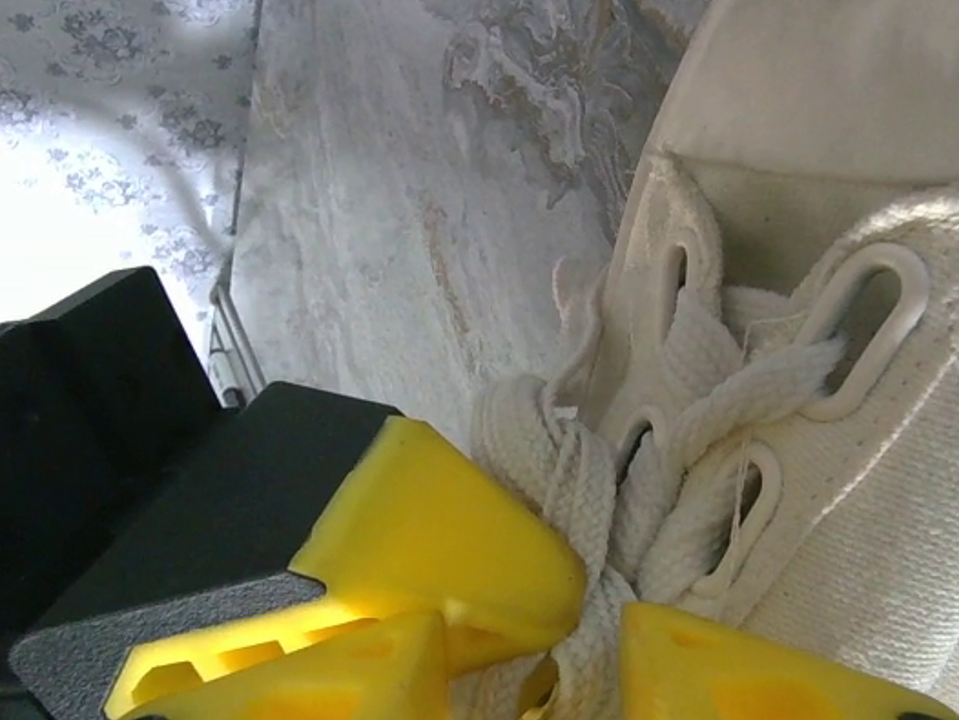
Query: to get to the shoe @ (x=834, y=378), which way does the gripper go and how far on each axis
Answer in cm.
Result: 3.9cm to the right, then 3.2cm up, then 1.3cm forward
